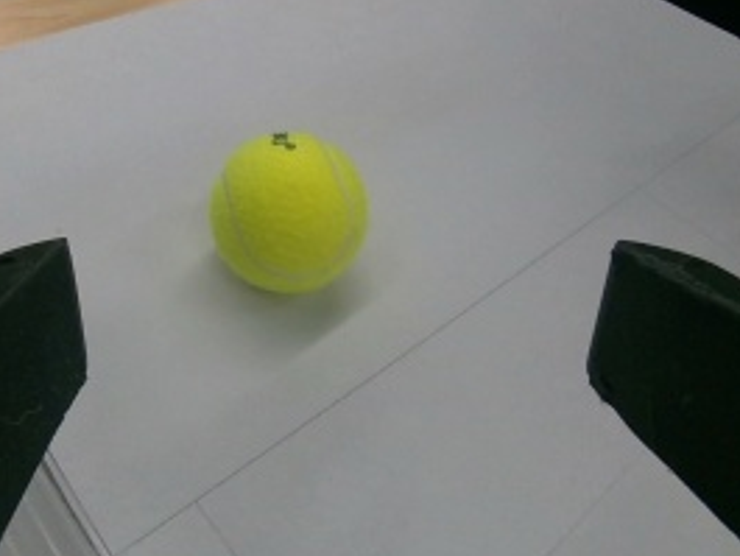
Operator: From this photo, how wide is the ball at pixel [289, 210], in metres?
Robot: Around 0.062 m, I'd say.
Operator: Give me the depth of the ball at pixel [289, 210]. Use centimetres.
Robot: I'd say 22.6 cm.
